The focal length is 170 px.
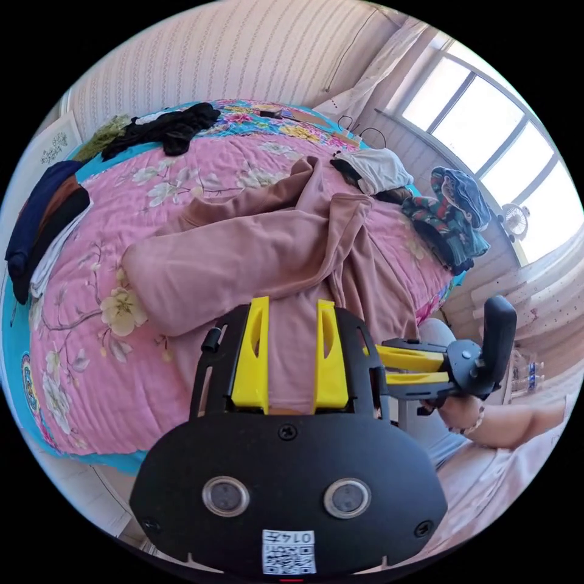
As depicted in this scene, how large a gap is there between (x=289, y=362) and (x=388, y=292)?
0.821ft

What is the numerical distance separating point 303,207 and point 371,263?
17.3 cm

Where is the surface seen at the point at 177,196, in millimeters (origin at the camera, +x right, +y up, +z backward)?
(-258, 225, -285)

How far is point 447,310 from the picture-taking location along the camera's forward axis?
127.1cm

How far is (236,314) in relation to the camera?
0.329ft

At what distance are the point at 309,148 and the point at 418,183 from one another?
47.20 inches

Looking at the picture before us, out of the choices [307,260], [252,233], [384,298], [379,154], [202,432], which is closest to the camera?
[202,432]

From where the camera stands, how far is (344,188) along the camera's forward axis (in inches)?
18.25

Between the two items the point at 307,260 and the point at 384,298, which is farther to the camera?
the point at 384,298

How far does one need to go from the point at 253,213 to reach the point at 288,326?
22.3 centimetres

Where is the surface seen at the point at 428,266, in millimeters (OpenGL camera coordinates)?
(428, 104, -447)

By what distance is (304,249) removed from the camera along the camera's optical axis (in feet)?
0.832

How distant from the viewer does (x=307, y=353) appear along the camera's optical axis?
23.9 centimetres

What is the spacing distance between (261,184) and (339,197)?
0.654 feet

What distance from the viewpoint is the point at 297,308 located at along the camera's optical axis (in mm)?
257

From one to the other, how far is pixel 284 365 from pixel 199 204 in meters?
0.308

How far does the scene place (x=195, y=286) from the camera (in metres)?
0.174

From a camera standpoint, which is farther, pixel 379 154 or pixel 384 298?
pixel 379 154

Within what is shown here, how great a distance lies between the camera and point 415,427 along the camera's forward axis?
0.817 ft

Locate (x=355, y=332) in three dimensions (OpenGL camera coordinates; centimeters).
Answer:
(3.4, -1.9, -9.3)

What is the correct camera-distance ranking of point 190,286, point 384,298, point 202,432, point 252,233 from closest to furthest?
point 202,432, point 190,286, point 252,233, point 384,298

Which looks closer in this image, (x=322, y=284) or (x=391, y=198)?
(x=322, y=284)

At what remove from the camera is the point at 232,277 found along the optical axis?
0.200 m
